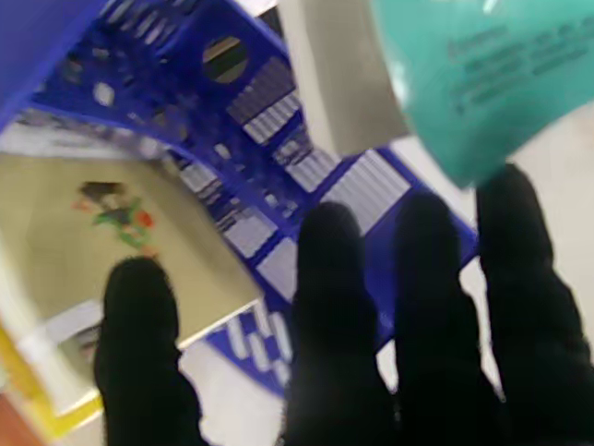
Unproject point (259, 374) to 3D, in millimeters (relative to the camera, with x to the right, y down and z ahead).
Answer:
(-22, 97, 333)

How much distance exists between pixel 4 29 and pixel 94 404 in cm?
12.9

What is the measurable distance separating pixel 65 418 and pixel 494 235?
0.524 feet

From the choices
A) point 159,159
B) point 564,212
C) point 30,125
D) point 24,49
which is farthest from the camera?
point 564,212

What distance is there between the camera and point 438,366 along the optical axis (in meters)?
0.097

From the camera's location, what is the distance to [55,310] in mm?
197

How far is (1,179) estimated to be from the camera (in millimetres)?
213

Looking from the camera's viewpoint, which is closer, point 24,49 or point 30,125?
point 24,49

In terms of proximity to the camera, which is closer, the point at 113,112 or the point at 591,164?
the point at 113,112

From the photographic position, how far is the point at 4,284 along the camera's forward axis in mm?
188

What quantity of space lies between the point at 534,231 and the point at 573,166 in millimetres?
557

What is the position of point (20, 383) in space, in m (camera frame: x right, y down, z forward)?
(-0.090, 0.053, 0.183)

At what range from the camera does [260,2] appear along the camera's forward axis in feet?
1.589

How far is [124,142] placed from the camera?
28.3 centimetres

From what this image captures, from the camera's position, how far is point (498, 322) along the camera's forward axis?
0.100m

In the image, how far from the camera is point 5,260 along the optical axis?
0.193 m

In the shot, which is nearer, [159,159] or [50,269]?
[50,269]

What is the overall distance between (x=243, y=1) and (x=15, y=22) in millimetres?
331

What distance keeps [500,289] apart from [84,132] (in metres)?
0.215

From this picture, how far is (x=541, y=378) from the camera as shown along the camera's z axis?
3.43 inches

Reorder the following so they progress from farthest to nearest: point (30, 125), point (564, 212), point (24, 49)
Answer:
point (564, 212), point (30, 125), point (24, 49)

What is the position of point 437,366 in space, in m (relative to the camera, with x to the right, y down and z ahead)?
(0.028, 0.028, 0.097)

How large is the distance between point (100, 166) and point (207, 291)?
3.26 inches
